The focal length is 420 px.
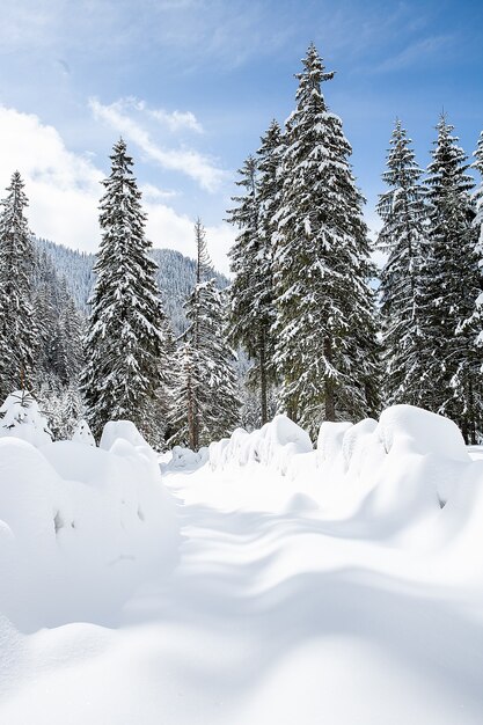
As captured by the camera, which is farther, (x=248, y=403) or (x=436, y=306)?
(x=248, y=403)

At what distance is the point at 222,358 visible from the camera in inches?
1024

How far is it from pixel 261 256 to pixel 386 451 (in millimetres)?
14996

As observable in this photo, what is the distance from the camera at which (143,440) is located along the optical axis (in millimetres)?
11789

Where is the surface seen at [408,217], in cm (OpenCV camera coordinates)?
(772, -673, 1953)

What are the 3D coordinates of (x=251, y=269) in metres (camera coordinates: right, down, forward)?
(0.49, -4.36, 19.75)

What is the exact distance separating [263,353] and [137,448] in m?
11.3

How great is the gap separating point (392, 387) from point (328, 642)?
59.2 feet

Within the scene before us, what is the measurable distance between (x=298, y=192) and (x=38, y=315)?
4671cm

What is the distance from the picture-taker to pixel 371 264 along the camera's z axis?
1609 centimetres

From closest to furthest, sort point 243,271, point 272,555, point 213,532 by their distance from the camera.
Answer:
point 272,555, point 213,532, point 243,271

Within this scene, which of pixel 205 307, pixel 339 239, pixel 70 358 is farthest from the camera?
pixel 70 358

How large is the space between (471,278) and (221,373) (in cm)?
1366

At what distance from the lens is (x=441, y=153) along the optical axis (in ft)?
65.5

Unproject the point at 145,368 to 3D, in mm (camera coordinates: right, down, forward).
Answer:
(-4171, 276, 18312)

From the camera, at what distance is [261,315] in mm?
18844

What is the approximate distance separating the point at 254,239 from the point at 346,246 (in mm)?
7282

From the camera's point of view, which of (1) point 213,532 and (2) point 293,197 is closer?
(1) point 213,532

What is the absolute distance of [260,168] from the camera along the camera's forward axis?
20109 mm

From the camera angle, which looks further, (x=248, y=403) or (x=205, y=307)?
(x=248, y=403)

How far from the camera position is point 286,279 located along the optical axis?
1478 cm

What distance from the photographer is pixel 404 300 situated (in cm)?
1905

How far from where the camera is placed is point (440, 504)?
385cm
